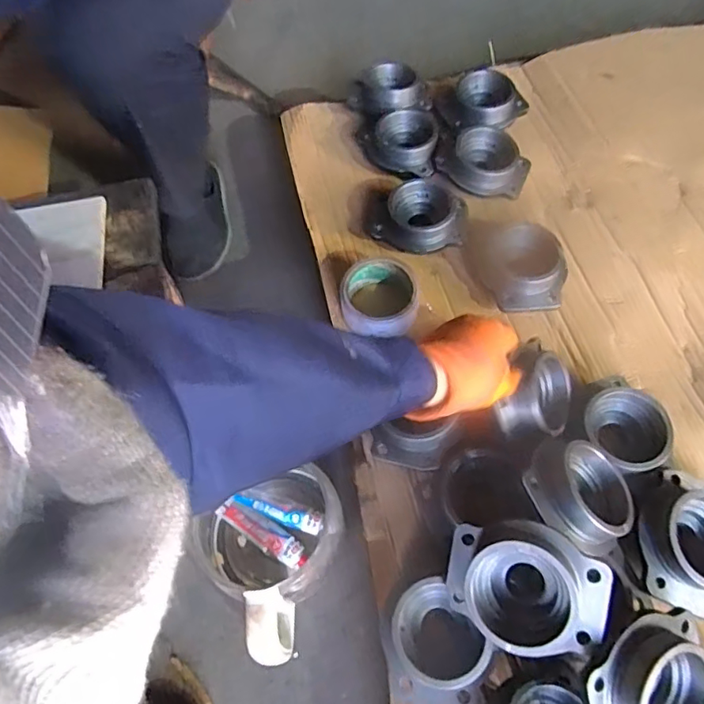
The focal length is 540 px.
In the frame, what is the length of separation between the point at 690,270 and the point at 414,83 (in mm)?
461

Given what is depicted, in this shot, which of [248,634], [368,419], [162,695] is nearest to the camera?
[368,419]

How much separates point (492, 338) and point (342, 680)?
1.441 ft

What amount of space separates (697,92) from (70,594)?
0.959 metres

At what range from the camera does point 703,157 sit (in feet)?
2.407

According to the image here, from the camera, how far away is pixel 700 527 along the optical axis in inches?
20.19

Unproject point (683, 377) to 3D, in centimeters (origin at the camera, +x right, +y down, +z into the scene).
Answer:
(38.7, 3.0, 62.8)

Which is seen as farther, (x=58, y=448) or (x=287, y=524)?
(x=287, y=524)

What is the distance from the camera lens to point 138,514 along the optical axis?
12.4 centimetres

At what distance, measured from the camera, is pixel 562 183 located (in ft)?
2.507

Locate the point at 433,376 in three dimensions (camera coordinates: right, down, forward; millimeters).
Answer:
(60, 18, 396)

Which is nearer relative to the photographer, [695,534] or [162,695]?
[695,534]

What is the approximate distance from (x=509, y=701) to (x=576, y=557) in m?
0.138

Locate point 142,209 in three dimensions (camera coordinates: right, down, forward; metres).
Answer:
(-0.224, -0.153, 0.576)

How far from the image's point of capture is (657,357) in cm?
64.2

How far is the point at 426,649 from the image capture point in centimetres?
50.9

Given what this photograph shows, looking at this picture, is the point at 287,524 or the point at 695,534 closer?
the point at 695,534

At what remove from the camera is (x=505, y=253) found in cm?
68.4

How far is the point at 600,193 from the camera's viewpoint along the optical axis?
2.458ft

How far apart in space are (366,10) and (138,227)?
0.977 m

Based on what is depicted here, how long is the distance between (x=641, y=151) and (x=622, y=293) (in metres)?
0.240

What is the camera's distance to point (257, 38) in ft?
4.023

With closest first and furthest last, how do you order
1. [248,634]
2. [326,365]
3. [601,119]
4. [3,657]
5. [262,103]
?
[3,657], [326,365], [248,634], [601,119], [262,103]
